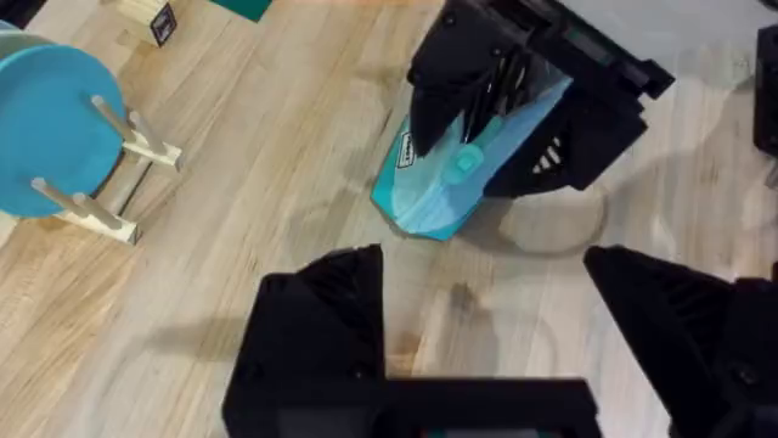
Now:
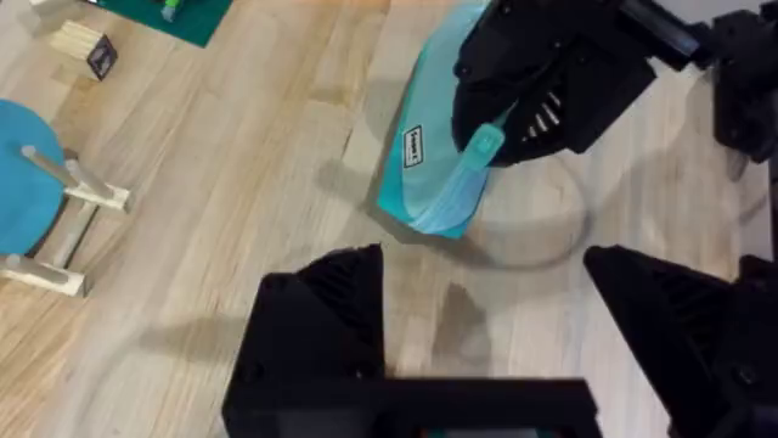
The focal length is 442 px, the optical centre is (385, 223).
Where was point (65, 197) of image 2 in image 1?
[122, 151]
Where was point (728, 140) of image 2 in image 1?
[767, 147]
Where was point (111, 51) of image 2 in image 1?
[171, 19]
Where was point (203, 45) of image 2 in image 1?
[256, 20]
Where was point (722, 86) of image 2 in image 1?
[764, 93]
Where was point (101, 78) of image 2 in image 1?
[161, 44]
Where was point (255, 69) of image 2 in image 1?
[304, 46]
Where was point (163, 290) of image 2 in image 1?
[206, 245]
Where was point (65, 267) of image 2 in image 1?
[119, 214]
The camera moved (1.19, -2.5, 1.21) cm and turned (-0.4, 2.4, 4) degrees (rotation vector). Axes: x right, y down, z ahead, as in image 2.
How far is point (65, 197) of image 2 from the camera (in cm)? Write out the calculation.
Match in image 1: (122, 151)
Lens distortion: small
Corrected for the turn = (122, 151) rotated by (0.4, -2.4, -4) degrees = (91, 166)
Shift in y = 166 − 197 = -31 px
Pixels from centre = 166 − 223 = -57 px
Depth = (focal length × move down − pixels from centre × move ahead) ÷ shift = (442 × (-2.5) − (-57) × 1.21) ÷ (-31) = (-1105 − (-68.97)) ÷ (-31) = -1036.03 ÷ (-31) = 33.4 cm
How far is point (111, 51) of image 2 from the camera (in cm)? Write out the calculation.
Match in image 1: (171, 19)
Lens distortion: small
Corrected for the turn = (171, 19) rotated by (0.4, -2.4, -4) degrees = (133, 27)
Shift in y = 27 − 51 = -24 px
Pixels from centre = 27 − 223 = -196 px
Depth = (focal length × move down − pixels from centre × move ahead) ÷ shift = (442 × (-2.5) − (-196) × 1.21) ÷ (-24) = (-1105 − (-237.16)) ÷ (-24) = -867.84 ÷ (-24) = 36.2 cm
